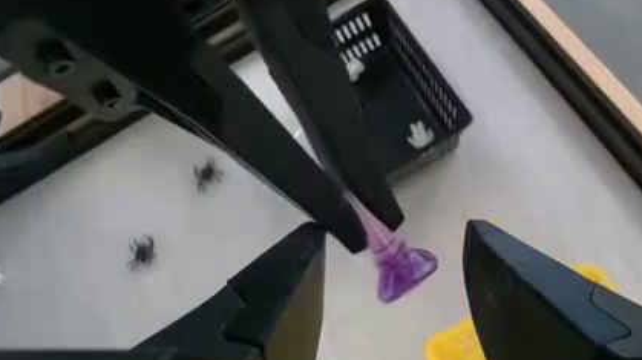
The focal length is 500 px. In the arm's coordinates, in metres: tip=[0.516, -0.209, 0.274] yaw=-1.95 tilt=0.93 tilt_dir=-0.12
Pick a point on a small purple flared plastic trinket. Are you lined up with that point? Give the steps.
Small purple flared plastic trinket: pixel (403, 268)
Where the gripper would land if lowered vertically: (407, 249)
Error right in the image: about 0.001 m
Error up in the image: about -0.007 m
Image right, in the arm's axes = (cos(yaw), sin(yaw)) = (cos(-1.95), sin(-1.95)) = (-0.370, -0.929)
Image up, in the arm's axes = (-sin(yaw), cos(yaw)) = (0.929, -0.370)
Move = error right * image right + error up * image up = 0.001 * (-0.370, -0.929) + (-0.007) * (0.929, -0.370) = (-0.007, 0.002) m
Goal = tip + move = (0.516, -0.209) + (-0.007, 0.002) = (0.509, -0.207) m
Length of the move = sqrt((-0.007)^2 + 0.002^2) = 0.007 m
Lined up (within 0.02 m)? 0.007 < 0.02, so yes
